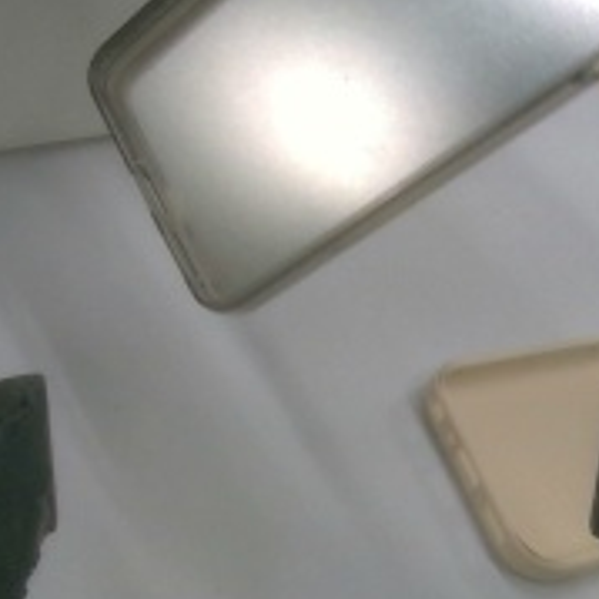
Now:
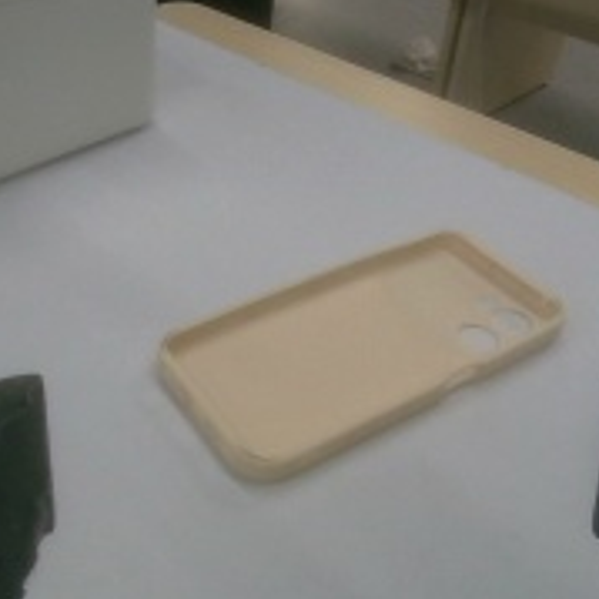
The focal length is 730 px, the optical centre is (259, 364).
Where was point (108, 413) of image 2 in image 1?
[364, 437]
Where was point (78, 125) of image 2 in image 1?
hidden
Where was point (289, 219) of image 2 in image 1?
[571, 251]
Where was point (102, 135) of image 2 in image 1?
hidden
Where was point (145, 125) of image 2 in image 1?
hidden
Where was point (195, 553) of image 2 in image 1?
out of view
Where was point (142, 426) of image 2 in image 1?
[398, 465]
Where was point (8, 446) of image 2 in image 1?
on the gripper
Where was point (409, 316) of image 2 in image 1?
out of view
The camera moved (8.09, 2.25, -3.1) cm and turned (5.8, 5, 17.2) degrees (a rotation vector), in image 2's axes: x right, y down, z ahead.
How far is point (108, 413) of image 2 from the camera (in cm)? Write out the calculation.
Match in image 1: (364, 437)
Lens distortion: small
Corrected for the turn = (364, 437) rotated by (-5.8, -5, -17.2) degrees = (329, 485)
Shift in x = 329 - 108 = 221 px
Pixels from centre = 329 - 259 = 70 px
Depth = (focal length * move right - pixels from centre * move ahead) / shift = (730 * 8.09 - 70 * (-3.1)) / 221 = (5905.7 - (-217)) / 221 = 6122.7 / 221 = 27.7 cm
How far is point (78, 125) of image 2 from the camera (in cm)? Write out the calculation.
Match in image 1: hidden, so can't triangulate
Estimated depth ≈ 40.4 cm
